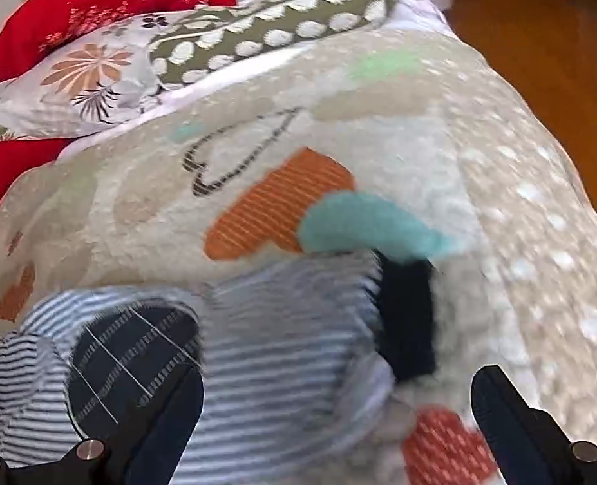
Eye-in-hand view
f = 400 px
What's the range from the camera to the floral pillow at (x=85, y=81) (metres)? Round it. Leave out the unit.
0.61
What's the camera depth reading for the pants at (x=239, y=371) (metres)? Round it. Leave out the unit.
0.17
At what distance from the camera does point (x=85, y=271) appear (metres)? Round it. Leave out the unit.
0.33
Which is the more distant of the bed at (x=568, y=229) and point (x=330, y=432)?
bed at (x=568, y=229)
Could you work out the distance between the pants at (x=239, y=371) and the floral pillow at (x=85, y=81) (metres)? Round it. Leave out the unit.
0.68
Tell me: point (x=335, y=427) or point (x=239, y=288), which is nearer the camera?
point (x=335, y=427)
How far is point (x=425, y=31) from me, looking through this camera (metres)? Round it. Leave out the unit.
0.46
